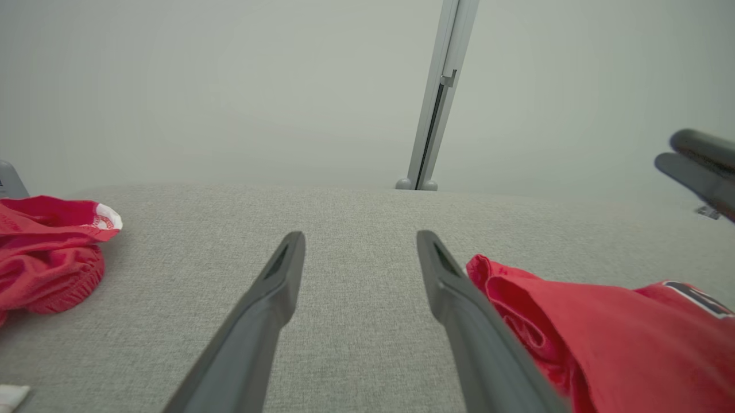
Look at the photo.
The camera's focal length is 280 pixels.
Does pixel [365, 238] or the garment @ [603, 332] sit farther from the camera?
pixel [365, 238]
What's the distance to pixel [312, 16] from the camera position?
53.1 centimetres
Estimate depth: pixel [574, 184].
79.6 centimetres
